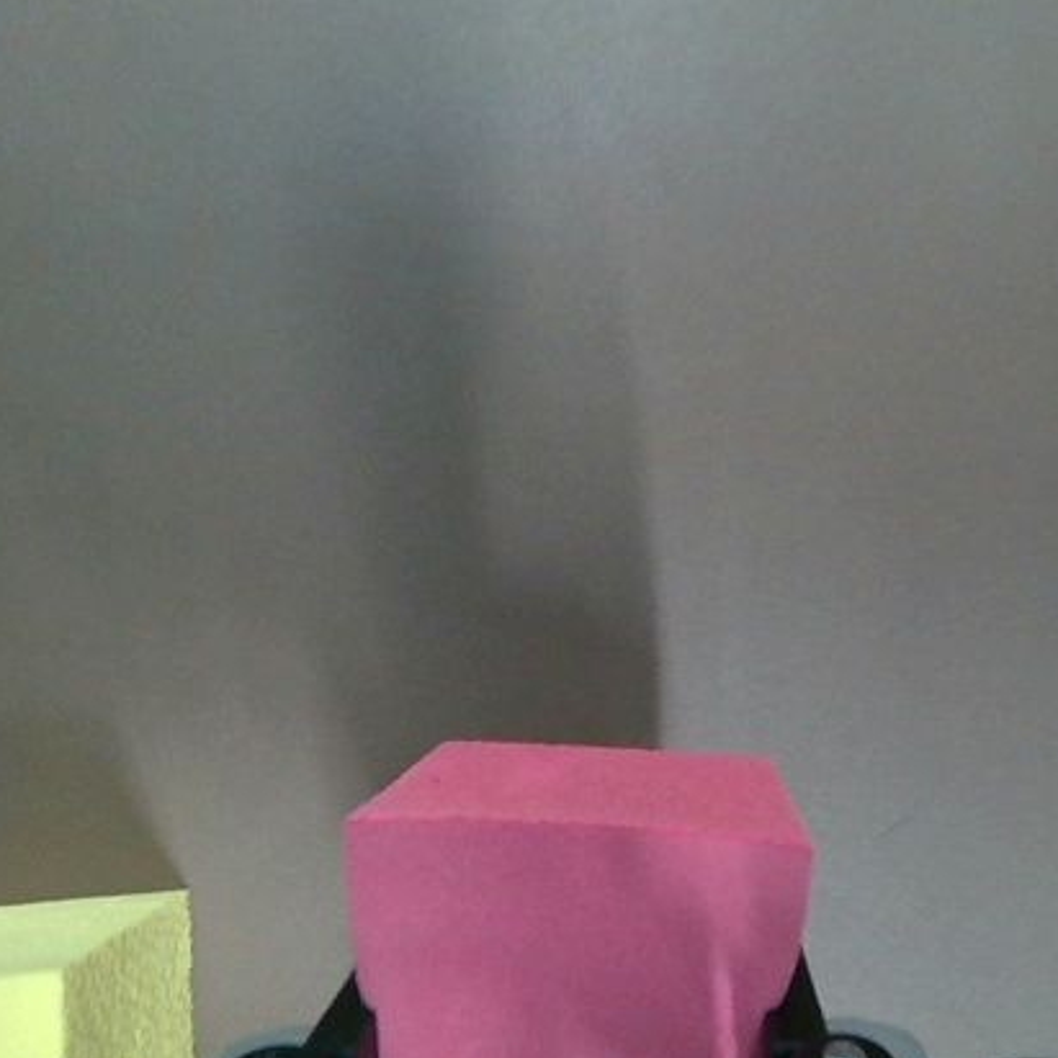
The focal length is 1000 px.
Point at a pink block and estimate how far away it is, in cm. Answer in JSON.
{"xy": [580, 917], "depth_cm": 12.7}
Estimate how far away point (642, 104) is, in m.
0.249
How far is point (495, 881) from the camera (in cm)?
12.6
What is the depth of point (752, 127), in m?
0.252
